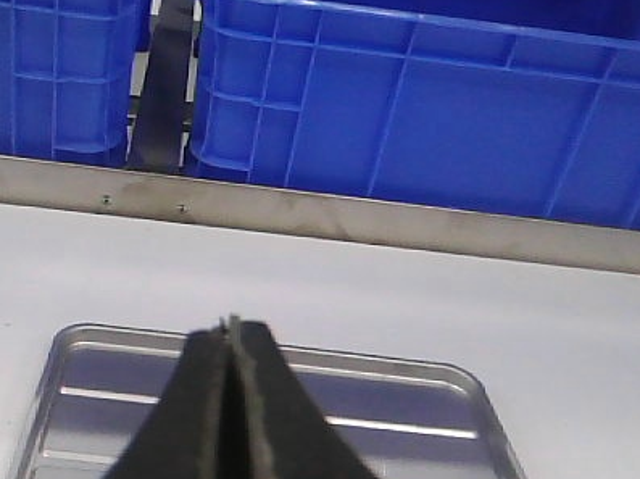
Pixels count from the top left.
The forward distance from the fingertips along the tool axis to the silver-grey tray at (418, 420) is 25 centimetres.
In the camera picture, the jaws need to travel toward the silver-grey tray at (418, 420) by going down.
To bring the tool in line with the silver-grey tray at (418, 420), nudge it right.
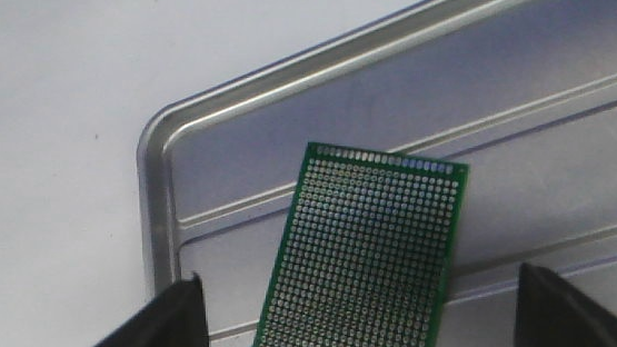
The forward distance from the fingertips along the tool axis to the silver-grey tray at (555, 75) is 8 centimetres.
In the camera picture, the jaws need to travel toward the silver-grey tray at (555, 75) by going up.
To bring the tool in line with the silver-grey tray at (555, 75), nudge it right.
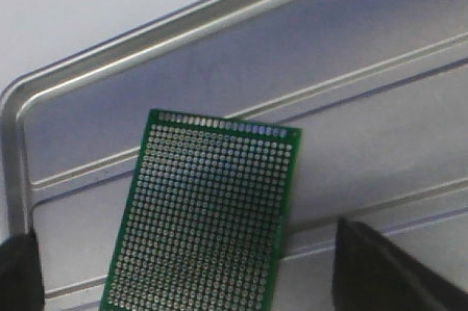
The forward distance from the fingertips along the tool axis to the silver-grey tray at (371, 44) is 8 centimetres.
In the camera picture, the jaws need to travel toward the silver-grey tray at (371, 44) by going up.
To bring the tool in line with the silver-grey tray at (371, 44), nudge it right.
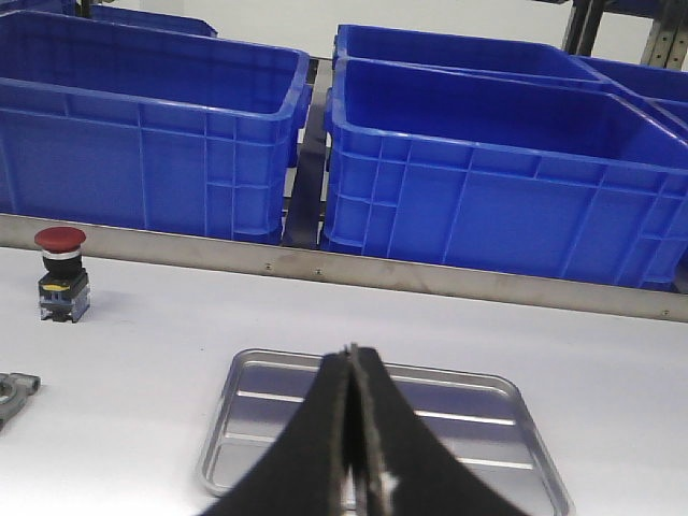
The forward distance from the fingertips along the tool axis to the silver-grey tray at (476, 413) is 25 centimetres.
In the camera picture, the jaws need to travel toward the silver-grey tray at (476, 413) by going down.
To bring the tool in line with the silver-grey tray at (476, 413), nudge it right.
